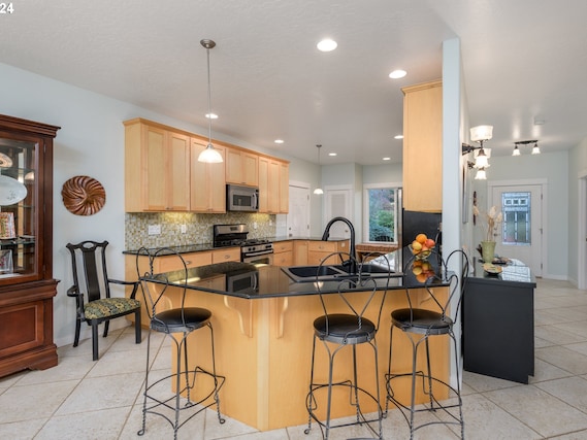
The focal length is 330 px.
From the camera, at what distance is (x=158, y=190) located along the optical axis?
155 inches

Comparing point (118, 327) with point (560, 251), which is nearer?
point (118, 327)

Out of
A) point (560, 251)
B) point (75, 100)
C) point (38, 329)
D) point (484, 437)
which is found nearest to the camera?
point (484, 437)

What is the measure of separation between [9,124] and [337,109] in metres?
3.13

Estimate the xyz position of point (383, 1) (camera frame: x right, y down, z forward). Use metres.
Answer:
(0.55, -1.34, 2.03)

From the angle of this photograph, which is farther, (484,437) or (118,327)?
(118,327)

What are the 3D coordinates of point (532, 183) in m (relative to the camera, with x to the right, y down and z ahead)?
(4.86, -0.73, 6.72)

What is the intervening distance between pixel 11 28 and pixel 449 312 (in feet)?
12.2

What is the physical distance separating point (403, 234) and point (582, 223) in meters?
4.48

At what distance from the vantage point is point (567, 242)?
21.1ft

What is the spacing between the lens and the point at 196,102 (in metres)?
3.84

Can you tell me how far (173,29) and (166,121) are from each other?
218 centimetres

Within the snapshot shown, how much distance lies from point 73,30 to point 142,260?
2.25 metres

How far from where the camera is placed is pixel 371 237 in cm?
801

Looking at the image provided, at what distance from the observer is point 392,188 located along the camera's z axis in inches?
308

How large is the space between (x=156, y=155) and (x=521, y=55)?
3711 mm

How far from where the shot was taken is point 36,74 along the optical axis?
3.11m

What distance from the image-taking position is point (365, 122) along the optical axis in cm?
452

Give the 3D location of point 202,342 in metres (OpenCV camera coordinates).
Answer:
(-0.62, 0.84, 2.28)

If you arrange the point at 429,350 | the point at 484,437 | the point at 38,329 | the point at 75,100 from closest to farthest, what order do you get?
the point at 484,437
the point at 429,350
the point at 38,329
the point at 75,100

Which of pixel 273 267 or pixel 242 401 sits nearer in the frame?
pixel 242 401

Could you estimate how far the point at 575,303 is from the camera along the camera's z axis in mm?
4838

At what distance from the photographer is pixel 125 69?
2988mm
